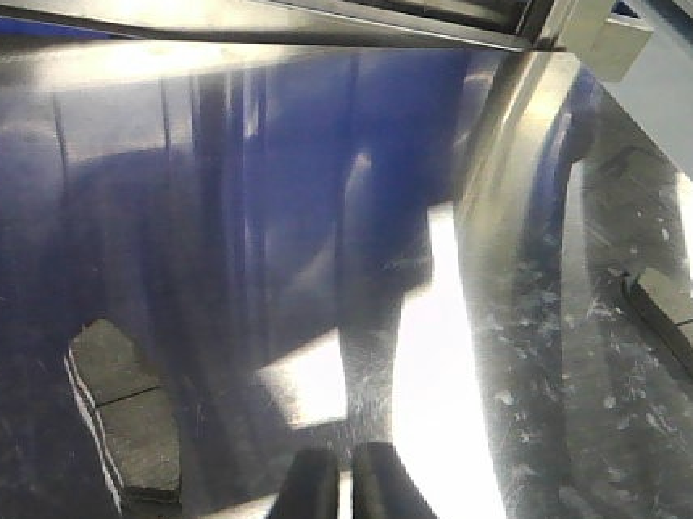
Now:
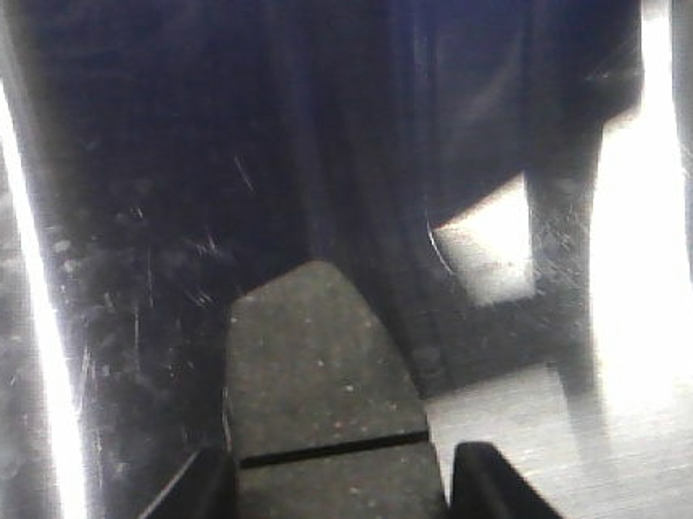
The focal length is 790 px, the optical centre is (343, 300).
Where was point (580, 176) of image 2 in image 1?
[386, 330]
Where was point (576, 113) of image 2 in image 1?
[381, 286]
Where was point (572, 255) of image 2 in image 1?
[379, 387]
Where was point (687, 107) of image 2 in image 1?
[462, 283]
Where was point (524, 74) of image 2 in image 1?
[341, 258]
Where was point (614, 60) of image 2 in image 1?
[410, 250]
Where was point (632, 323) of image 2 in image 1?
[435, 434]
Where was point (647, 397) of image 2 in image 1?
[451, 489]
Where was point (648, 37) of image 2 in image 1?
[435, 235]
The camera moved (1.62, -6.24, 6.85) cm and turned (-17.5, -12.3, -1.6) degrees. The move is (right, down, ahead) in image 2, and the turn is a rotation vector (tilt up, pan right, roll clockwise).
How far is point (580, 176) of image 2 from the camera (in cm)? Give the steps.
In image 1: (386, 330)
Lens distortion: small
Without the rotation = (386, 330) rotated by (17.5, 12.3, 1.6) degrees = (570, 83)
Disparity in y = 83 − 176 = -93 px
Pixels from centre = 83 − 300 = -217 px
Depth = (focal length × move down − pixels from centre × move ahead) ÷ disparity = (790 × (-6.24) − (-217) × 6.85) ÷ (-93) = (-4929.6 − (-1486.45)) ÷ (-93) = -3443.15 ÷ (-93) = 37.0 cm
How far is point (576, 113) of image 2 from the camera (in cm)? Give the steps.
In image 1: (381, 286)
Lens distortion: small
Without the rotation = (381, 286) rotated by (17.5, 12.3, 1.6) degrees = (568, 33)
Disparity in y = 33 − 113 = -80 px
Pixels from centre = 33 − 300 = -267 px
Depth = (focal length × move down − pixels from centre × move ahead) ÷ disparity = (790 × (-6.24) − (-267) × 6.85) ÷ (-80) = (-4929.6 − (-1828.95)) ÷ (-80) = -3100.65 ÷ (-80) = 38.8 cm
